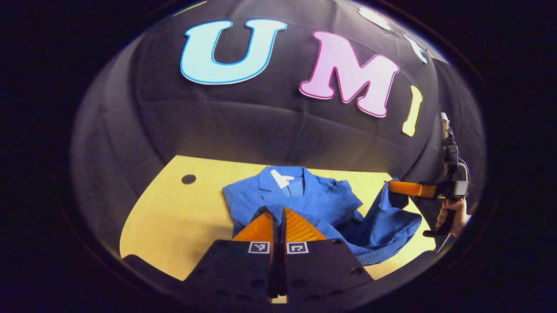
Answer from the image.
* **point (x=290, y=67) depth estimate:** 317 mm
* **point (x=318, y=81) depth estimate:** 339 mm
* **point (x=211, y=74) depth estimate:** 299 mm
* **point (x=233, y=105) depth estimate:** 378 mm
* **point (x=169, y=161) depth estimate:** 498 mm
* **point (x=260, y=150) depth estimate:** 488 mm
